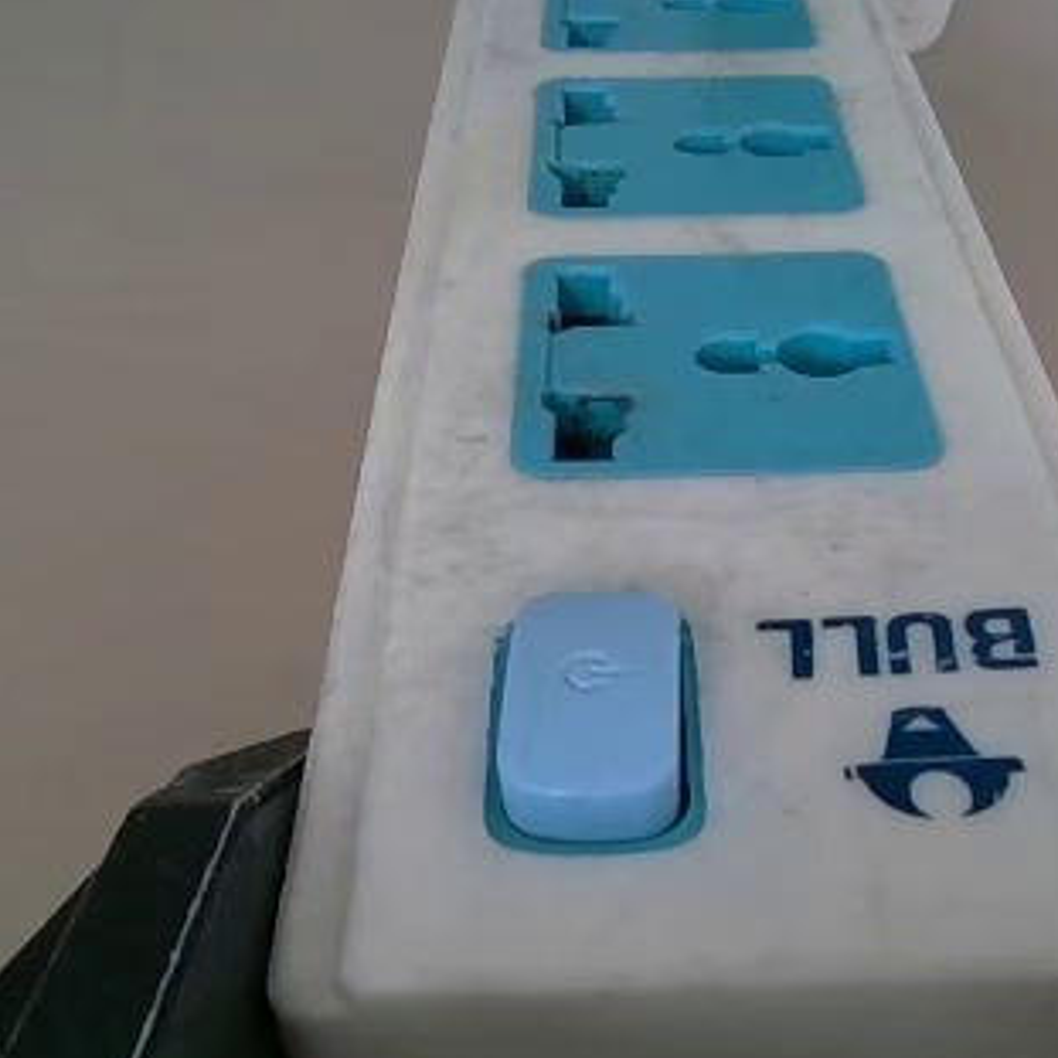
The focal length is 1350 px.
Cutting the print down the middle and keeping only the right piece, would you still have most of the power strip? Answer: Yes
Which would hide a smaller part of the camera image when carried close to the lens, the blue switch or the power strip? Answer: The blue switch
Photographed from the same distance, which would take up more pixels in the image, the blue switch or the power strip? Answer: The power strip
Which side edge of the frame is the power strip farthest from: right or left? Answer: Left
